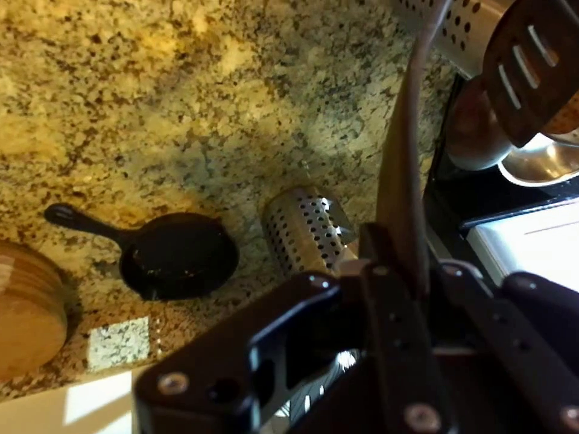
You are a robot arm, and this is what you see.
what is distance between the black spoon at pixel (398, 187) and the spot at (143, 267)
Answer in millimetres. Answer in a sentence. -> The vector from the black spoon at pixel (398, 187) to the spot at (143, 267) has a length of 530 mm.
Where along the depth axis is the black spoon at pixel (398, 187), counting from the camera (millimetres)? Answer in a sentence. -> The range from the camera to the black spoon at pixel (398, 187) is 143 mm.
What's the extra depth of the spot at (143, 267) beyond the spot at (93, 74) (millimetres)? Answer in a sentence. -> Depth-wise, the spot at (143, 267) exceeds the spot at (93, 74) by 168 mm.
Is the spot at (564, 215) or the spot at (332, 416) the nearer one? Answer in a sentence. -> Between the spot at (564, 215) and the spot at (332, 416), the one more in the foreground is the spot at (332, 416).
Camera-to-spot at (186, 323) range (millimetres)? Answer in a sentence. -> From the viewpoint of this photo, the spot at (186, 323) is 655 mm away.
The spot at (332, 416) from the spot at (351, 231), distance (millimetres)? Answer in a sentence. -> The actual distance between the spot at (332, 416) and the spot at (351, 231) is close to 505 mm.
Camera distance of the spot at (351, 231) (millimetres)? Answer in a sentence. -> The spot at (351, 231) has a depth from the camera of 580 mm.
